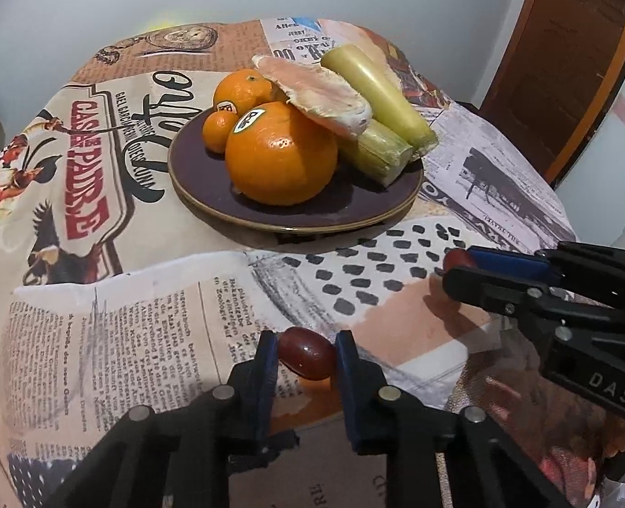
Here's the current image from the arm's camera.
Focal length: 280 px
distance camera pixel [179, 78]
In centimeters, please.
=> 30.1 centimetres.
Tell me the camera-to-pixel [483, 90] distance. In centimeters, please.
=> 159.1 centimetres.
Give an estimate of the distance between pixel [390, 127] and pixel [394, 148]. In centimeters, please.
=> 3.0 centimetres.
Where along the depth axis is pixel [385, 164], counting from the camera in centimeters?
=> 17.0 centimetres.
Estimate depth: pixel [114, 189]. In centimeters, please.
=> 16.7 centimetres.
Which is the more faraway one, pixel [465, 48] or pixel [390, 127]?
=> Pixel [465, 48].
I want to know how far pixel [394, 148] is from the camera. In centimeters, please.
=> 16.6 centimetres.
